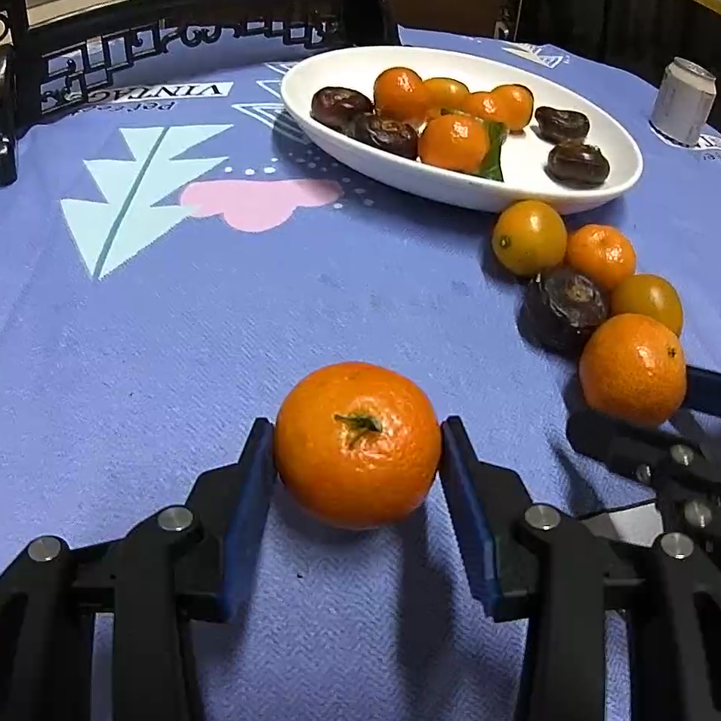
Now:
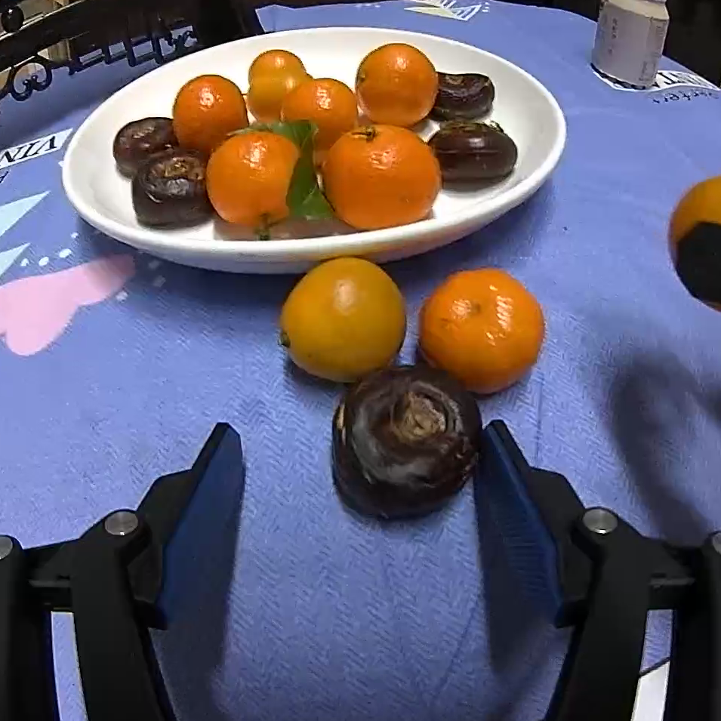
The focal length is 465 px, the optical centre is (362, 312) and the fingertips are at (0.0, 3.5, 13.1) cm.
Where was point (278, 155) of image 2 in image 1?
[478, 133]
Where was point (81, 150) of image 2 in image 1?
[288, 98]
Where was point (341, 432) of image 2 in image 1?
[541, 289]
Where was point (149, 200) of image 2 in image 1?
[372, 142]
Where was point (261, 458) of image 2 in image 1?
[472, 314]
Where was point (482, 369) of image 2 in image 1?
[605, 275]
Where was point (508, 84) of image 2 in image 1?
[599, 123]
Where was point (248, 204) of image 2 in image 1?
[454, 160]
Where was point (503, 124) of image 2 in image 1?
[601, 149]
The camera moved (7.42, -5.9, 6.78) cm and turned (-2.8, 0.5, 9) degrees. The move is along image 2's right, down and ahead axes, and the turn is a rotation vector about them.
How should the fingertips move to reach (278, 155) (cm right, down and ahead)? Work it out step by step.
Match in image 1: (478, 133)
Lens distortion: too large to triangulate
Estimated depth ≈ 15.8 cm
Right of the camera ≈ -3.0 cm
Down from the camera ≈ -5.6 cm
From the fingertips = (right, down, depth) − fingertips = (-3.0, -5.6, 15.8) − (0.0, 3.5, 13.1) = (-3.0, -9.1, 2.7) cm
Would closing now pinch that exact spot? no
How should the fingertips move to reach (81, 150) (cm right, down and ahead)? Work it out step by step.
Match in image 1: (288, 98)
Lens distortion: too large to triangulate
Estimated depth ≈ 19.5 cm
Right of the camera ≈ -14.3 cm
Down from the camera ≈ -8.2 cm
From the fingertips = (right, down, depth) − fingertips = (-14.3, -8.2, 19.5) − (0.0, 3.5, 13.1) = (-14.3, -11.7, 6.4) cm
Would closing now pinch that exact spot? no
